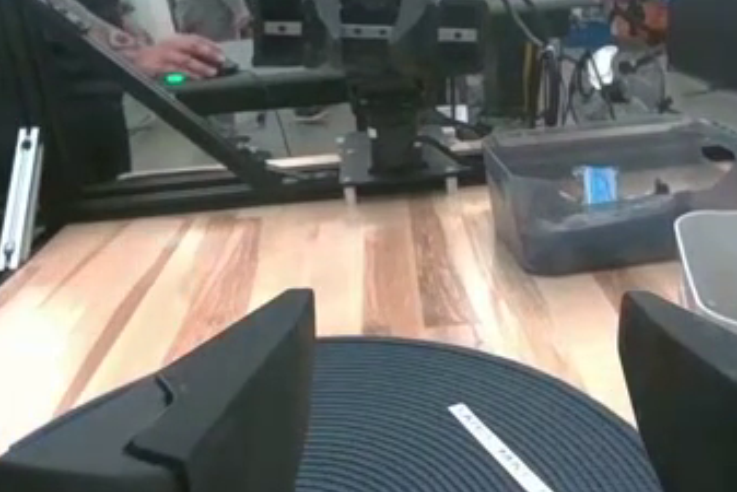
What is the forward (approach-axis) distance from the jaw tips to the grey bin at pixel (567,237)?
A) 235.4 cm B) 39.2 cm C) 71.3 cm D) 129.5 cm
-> B) 39.2 cm
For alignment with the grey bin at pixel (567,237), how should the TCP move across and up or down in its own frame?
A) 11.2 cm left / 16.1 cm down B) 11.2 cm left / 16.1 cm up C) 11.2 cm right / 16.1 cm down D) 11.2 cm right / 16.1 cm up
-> C) 11.2 cm right / 16.1 cm down
